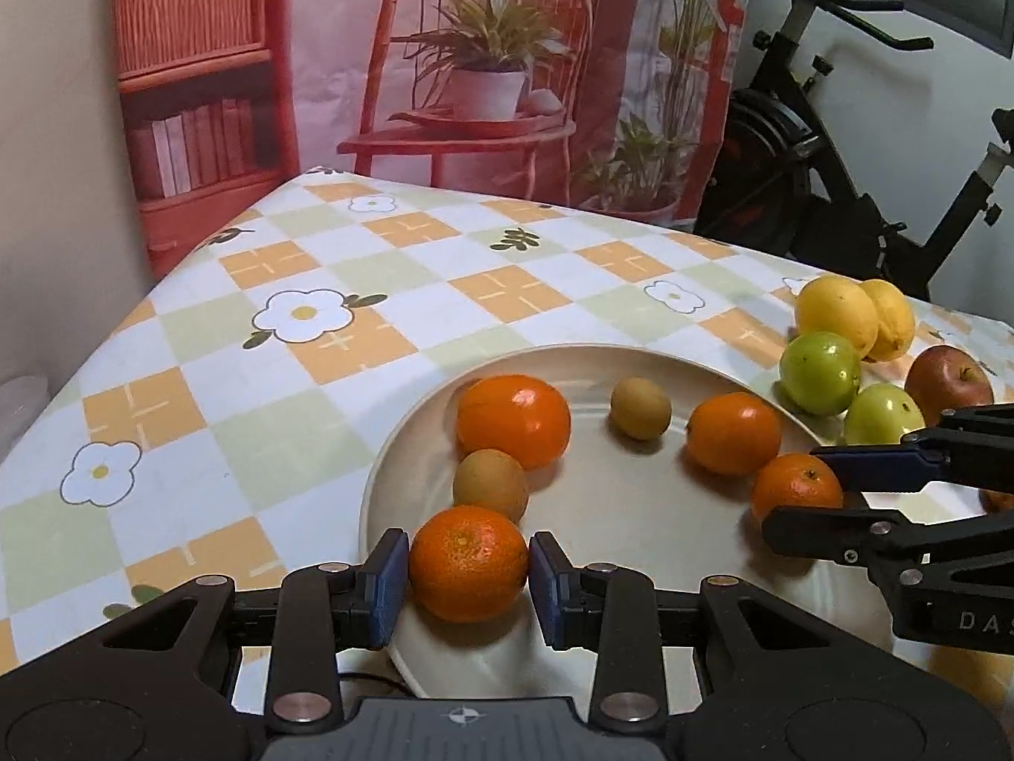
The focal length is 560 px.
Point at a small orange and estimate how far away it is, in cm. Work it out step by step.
Pixel: (469, 558)
Opposite edges: (468, 505), (468, 622)
Apparent size = 622 - 505 = 117 px
True size: about 3.4 cm
Distance = focal length * true size / apparent size = 560 * 3.4 / 117 = 16.3 cm
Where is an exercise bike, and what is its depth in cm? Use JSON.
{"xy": [759, 199], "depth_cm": 122.3}
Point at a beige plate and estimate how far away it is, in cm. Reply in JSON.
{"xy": [618, 501], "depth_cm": 21.4}
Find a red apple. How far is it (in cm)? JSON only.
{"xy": [945, 377], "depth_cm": 23.2}
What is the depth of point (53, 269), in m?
0.77
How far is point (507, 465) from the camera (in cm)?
19.1
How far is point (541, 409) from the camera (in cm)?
20.6
